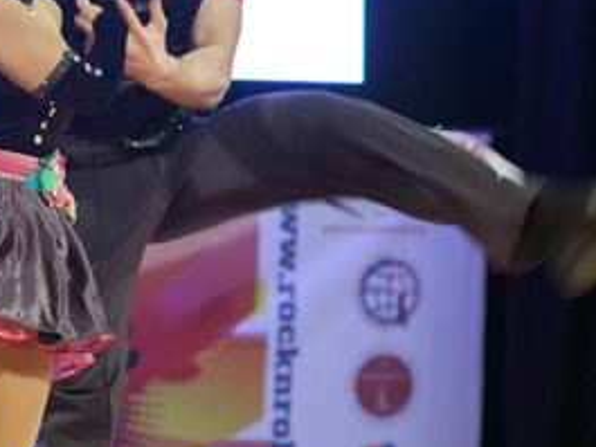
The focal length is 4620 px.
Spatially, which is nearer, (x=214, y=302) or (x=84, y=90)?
(x=84, y=90)

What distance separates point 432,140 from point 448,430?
23.2ft

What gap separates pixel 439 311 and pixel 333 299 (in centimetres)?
43

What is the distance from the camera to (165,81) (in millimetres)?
6465

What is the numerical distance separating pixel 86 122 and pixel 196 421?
6059 mm

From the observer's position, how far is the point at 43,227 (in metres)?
6.03

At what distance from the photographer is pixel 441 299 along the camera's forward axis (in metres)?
13.3

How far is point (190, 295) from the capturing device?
12.7 meters

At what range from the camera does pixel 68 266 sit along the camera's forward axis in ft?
19.9

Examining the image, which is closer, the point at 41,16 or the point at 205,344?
the point at 41,16

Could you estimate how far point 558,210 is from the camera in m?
6.05

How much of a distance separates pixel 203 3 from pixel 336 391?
19.9ft

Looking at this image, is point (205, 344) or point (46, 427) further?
point (205, 344)

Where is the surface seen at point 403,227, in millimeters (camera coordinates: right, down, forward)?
(300, 13, 13161)

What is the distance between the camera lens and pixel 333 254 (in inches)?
512

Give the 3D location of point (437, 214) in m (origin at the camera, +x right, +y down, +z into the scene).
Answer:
(0.19, -0.01, 6.23)

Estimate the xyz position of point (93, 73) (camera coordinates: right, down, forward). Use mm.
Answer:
(-275, -203, 6203)

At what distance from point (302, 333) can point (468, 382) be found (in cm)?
69

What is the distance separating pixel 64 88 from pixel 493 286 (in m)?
8.33

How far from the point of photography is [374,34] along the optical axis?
14094mm

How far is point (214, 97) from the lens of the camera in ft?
21.6
